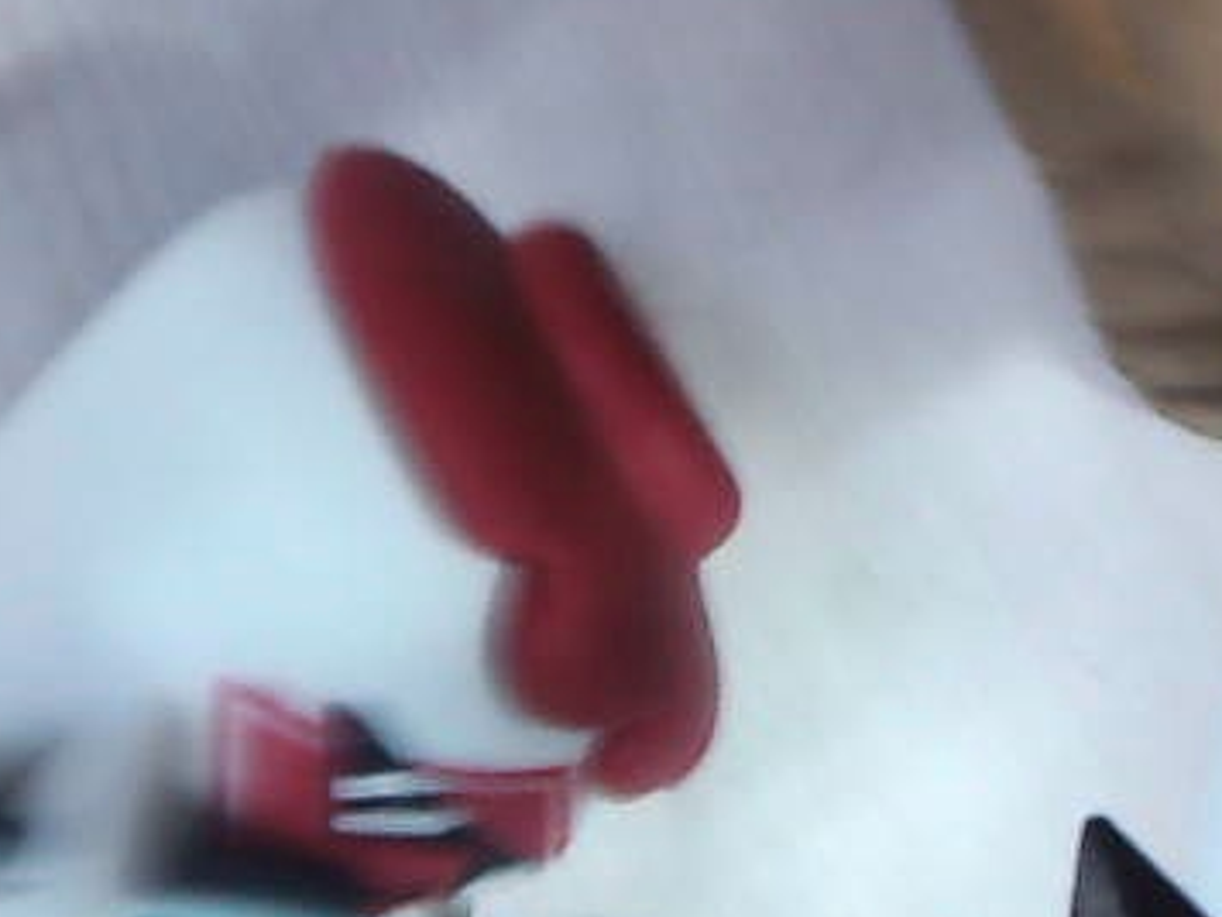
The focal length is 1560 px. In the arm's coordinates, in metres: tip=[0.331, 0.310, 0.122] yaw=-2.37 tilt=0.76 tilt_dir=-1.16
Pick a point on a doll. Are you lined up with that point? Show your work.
Doll: at (314, 589)
Where the gripper would land if lowered vertically: (411, 776)
Error right in the picture ≈ -0.007 m
Error up in the picture ≈ 0.014 m
Picture right, in the arm's axes = (cos(yaw), sin(yaw)) = (cos(-2.37), sin(-2.37)) = (-0.717, -0.697)
Picture up, in the arm's axes = (-sin(yaw), cos(yaw)) = (0.697, -0.717)
Move = error right × picture right + error up × picture up = -0.007 × (-0.717, -0.697) + 0.014 × (0.697, -0.717) = (0.015, -0.005) m
New position = tip + move = (0.331, 0.310) + (0.015, -0.005) = (0.346, 0.305) m
Distance to move = √(0.015² + (-0.005)²) = 0.016 m
Lined up (within 0.02 m)? 0.016 < 0.02, so yes
